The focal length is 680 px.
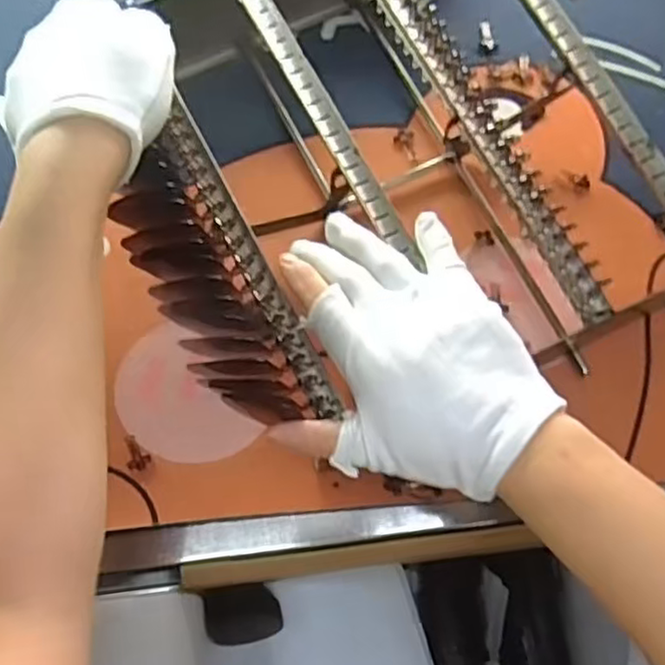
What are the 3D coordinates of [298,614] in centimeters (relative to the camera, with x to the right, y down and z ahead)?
(-2.4, 20.0, 45.5)

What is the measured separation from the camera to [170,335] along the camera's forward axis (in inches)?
17.14

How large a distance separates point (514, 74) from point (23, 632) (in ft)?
1.523

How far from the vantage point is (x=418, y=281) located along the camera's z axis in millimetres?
363

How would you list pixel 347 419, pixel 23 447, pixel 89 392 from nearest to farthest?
pixel 23 447 → pixel 89 392 → pixel 347 419

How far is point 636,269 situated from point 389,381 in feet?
0.731

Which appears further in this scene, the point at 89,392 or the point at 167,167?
the point at 167,167

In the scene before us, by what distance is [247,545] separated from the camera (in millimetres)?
386

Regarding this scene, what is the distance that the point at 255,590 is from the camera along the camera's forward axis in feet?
1.475

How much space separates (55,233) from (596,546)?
0.270 metres

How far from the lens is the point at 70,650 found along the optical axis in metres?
0.252

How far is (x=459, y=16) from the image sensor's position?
54.8 centimetres

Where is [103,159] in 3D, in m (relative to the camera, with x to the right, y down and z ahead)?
(-0.102, -0.073, 0.326)

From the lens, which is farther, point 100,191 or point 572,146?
point 572,146

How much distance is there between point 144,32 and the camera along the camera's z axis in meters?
0.385

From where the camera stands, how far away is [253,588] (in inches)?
17.72

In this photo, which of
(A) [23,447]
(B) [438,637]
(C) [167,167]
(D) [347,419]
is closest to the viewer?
(A) [23,447]

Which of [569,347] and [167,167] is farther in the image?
[569,347]

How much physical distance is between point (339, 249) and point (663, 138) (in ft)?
0.890

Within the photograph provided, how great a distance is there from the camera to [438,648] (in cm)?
46.7

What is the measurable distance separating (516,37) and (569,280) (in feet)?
0.744

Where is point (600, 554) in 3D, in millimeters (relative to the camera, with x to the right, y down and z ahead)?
(119, 99, 290)

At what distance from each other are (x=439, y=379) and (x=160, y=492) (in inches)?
7.10
